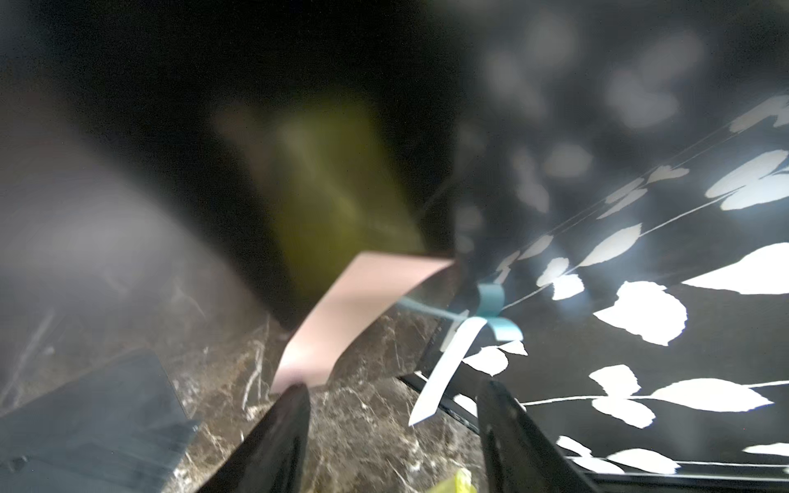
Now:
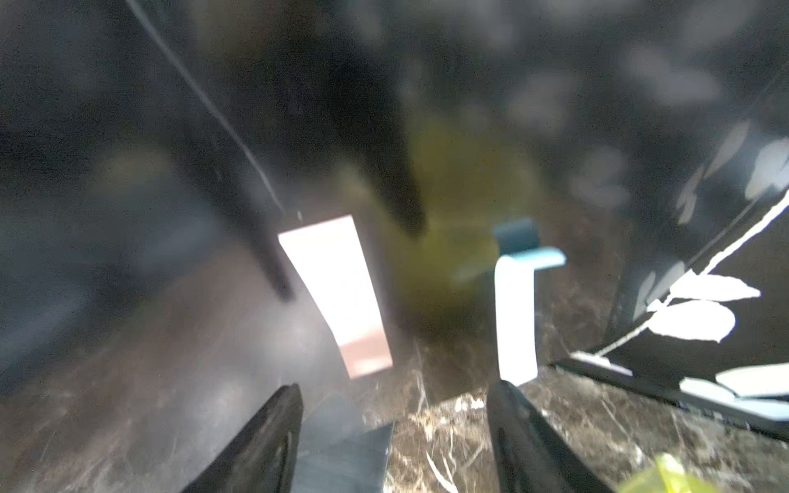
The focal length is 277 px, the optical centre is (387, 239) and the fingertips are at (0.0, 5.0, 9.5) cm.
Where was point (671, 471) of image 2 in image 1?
[464, 484]
